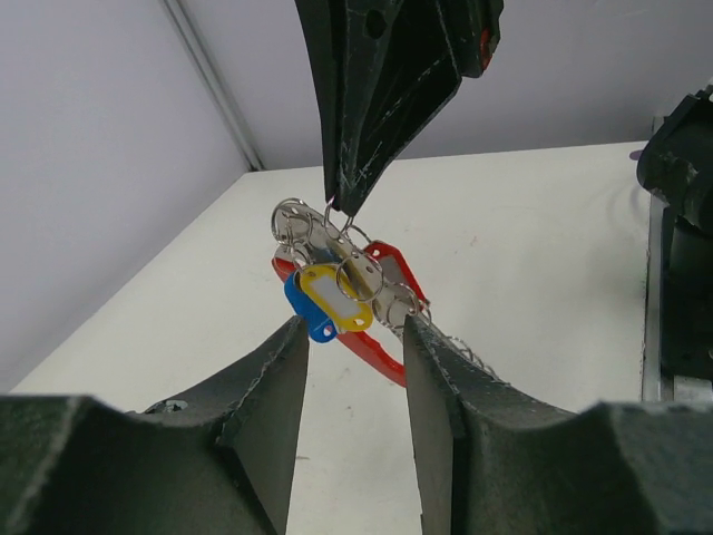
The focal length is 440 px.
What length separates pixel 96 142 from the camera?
68.0 cm

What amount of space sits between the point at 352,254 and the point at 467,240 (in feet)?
1.05

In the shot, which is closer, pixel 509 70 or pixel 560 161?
pixel 560 161

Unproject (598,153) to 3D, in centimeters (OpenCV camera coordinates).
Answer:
(30.4, -14.9, 54.5)

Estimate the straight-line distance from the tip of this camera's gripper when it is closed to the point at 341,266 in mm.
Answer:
66

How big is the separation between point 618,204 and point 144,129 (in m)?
0.72

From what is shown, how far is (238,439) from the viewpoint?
6.4 cm

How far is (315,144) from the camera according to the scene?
85.3cm

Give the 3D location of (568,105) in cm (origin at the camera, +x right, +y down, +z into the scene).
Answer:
(29.5, -23.2, 60.4)

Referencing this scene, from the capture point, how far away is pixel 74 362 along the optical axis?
57.6 centimetres

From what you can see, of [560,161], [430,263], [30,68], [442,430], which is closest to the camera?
[442,430]

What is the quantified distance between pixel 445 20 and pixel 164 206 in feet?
2.38

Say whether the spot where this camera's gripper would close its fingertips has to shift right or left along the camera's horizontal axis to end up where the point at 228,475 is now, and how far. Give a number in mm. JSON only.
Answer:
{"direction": "left", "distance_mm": 18}

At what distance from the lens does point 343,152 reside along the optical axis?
0.18m

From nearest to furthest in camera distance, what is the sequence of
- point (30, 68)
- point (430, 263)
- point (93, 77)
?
point (430, 263) < point (30, 68) < point (93, 77)

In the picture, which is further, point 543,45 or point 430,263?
point 543,45

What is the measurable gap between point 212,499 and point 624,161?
1.942 ft

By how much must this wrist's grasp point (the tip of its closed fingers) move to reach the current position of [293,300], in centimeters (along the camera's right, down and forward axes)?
(-3.3, -0.3, 7.9)

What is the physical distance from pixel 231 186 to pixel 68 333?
1.271 ft

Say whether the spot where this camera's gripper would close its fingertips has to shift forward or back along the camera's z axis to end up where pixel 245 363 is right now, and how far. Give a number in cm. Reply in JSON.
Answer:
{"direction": "back", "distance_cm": 5.0}

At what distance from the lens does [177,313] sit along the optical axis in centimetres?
58.3

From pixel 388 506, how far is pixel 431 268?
0.25m

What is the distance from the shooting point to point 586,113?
0.60 metres

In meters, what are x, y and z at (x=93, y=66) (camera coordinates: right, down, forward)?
(-0.410, -0.319, 0.671)

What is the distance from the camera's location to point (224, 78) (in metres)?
0.84

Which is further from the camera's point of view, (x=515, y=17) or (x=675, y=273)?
(x=515, y=17)

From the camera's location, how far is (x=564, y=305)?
38.9cm
